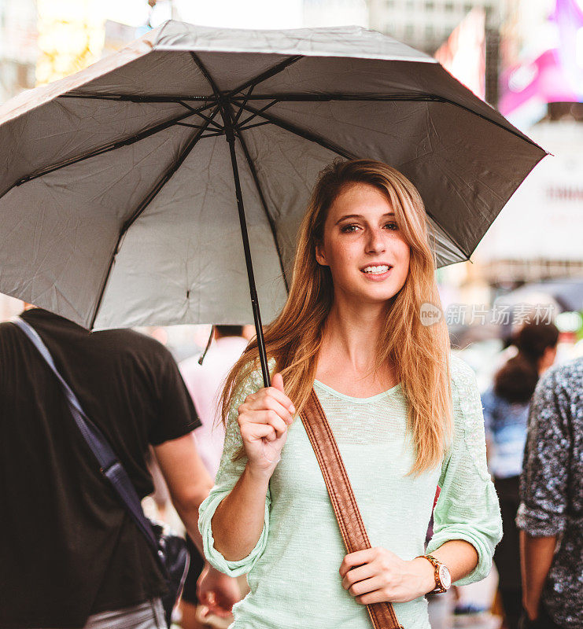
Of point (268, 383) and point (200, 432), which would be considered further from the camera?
point (200, 432)

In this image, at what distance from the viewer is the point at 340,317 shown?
229 centimetres

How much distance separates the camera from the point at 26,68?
24.8 ft

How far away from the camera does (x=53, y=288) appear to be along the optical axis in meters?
2.37

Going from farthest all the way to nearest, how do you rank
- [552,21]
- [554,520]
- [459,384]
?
[552,21] > [554,520] > [459,384]

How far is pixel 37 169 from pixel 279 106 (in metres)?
0.79

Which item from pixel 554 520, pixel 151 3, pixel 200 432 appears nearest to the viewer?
pixel 554 520

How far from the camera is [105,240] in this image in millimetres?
2424

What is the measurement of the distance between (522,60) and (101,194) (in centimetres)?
1250

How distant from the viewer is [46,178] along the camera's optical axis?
2.21 meters

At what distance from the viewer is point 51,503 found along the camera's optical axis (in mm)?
2713

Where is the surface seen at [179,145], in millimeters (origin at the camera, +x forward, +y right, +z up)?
(2336, -370, 562)

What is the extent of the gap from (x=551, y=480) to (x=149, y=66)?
200 cm

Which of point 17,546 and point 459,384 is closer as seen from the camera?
point 459,384

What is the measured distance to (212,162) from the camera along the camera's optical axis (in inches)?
95.5

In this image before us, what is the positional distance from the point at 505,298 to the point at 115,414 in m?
3.23

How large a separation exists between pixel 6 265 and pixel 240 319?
0.82 meters

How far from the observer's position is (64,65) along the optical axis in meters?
4.92

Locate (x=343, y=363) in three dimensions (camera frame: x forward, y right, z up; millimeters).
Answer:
(2229, 164, -155)

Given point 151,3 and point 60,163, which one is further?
point 151,3

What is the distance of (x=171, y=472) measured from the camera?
10.3 feet

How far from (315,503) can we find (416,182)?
116cm

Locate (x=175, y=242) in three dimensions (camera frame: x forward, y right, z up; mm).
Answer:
(2506, -414, 256)
